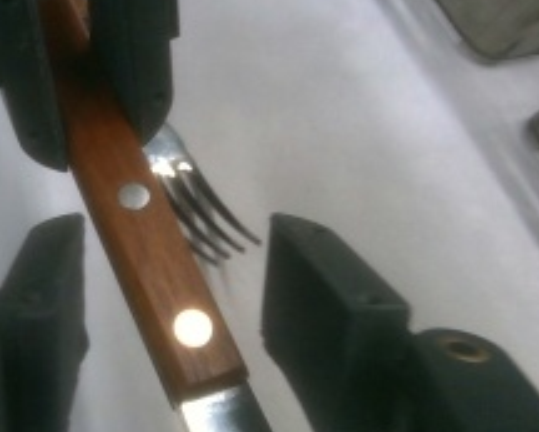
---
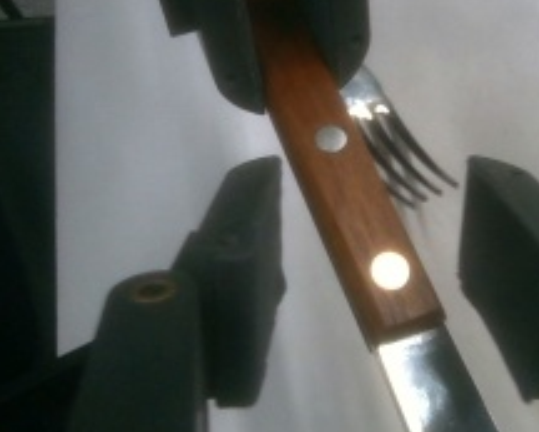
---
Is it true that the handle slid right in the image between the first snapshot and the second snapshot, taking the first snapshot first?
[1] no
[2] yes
2
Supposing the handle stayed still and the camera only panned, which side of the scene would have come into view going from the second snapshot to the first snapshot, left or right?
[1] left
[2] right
2
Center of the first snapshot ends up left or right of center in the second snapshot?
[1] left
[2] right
2
